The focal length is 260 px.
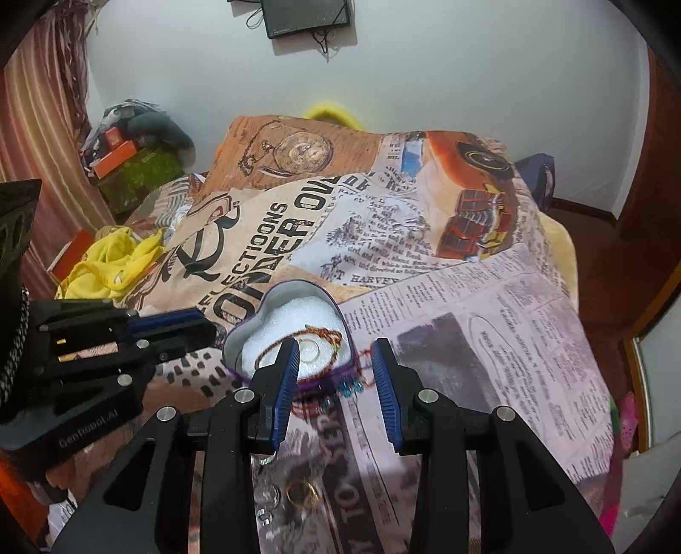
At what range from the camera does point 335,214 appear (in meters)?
0.31

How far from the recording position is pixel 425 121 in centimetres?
108.9

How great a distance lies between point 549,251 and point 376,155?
0.45 meters

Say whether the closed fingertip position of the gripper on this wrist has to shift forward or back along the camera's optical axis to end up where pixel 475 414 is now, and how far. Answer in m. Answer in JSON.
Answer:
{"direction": "back", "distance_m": 0.062}

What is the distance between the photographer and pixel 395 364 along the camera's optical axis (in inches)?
3.77

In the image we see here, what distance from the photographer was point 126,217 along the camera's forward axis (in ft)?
4.25

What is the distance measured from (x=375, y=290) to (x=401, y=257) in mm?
61

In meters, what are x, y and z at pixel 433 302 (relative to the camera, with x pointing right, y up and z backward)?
(0.092, -0.018, -0.224)

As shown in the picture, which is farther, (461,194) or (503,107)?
(503,107)

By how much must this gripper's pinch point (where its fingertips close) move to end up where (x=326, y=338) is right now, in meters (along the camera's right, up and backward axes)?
(-0.005, -0.005, -0.063)

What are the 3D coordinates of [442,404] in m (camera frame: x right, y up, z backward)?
(0.035, -0.039, -0.072)

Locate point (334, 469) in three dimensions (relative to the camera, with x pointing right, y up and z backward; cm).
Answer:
(0.1, -12.1, -13.8)

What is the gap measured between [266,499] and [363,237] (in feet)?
0.86

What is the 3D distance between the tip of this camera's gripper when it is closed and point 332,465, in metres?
0.08

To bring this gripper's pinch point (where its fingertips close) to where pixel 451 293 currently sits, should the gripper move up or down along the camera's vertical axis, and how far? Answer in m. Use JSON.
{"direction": "up", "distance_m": 0.026}

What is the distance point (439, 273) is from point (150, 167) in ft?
5.46

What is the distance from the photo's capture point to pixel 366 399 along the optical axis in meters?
0.17

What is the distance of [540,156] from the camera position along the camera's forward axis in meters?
0.87

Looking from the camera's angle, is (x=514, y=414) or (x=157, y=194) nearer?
(x=514, y=414)

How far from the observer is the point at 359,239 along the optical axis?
282 millimetres

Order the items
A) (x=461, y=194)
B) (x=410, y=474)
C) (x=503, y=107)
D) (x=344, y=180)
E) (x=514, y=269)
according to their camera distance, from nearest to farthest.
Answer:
(x=410, y=474)
(x=514, y=269)
(x=344, y=180)
(x=461, y=194)
(x=503, y=107)

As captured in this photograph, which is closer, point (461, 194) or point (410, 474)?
point (410, 474)

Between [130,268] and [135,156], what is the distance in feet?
3.79

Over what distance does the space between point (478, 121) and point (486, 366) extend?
136.3 centimetres

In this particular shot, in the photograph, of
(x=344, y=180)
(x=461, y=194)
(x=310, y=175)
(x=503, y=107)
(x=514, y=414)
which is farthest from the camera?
(x=503, y=107)

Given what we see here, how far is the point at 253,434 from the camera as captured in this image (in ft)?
0.21

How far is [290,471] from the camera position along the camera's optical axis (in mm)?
141
